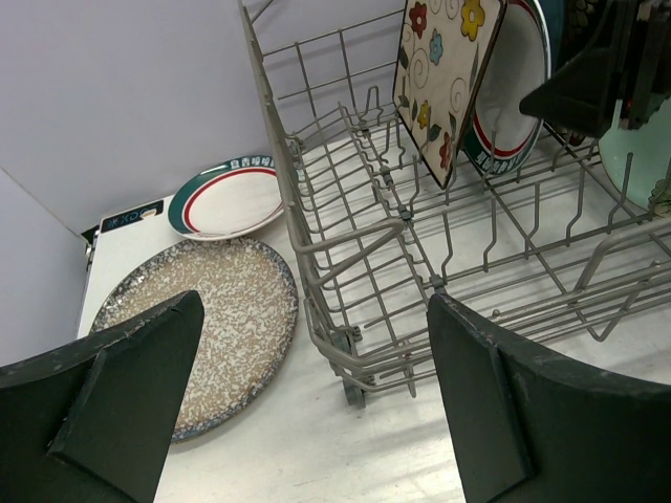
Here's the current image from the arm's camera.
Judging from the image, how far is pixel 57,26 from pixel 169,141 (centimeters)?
19.0 centimeters
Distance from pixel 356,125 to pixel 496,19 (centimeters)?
31.5 centimeters
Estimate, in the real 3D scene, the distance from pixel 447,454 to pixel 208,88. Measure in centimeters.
53.6 centimeters
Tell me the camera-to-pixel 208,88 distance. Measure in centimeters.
57.3 centimeters
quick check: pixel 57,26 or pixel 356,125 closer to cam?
Pixel 57,26
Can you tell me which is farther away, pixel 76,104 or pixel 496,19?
Pixel 76,104
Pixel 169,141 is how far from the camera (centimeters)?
62.1 centimeters
